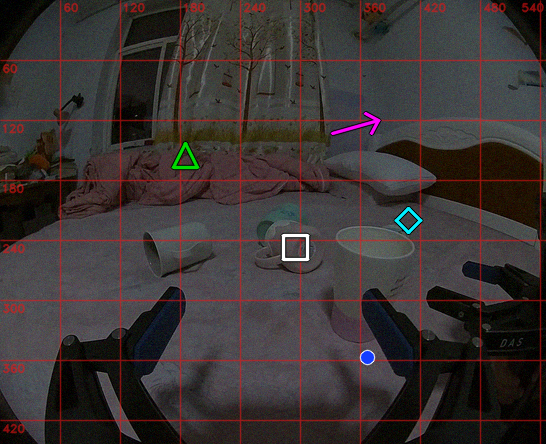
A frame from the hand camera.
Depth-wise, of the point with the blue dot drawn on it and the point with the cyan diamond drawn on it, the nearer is the point with the blue dot drawn on it.
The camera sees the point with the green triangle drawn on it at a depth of 1.002 meters.
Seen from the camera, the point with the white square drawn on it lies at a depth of 0.324 meters.
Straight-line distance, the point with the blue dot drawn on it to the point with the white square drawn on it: 0.201 meters.
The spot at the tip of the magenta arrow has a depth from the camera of 1.357 meters.
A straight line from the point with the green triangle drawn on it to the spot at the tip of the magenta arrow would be 1.434 meters long.
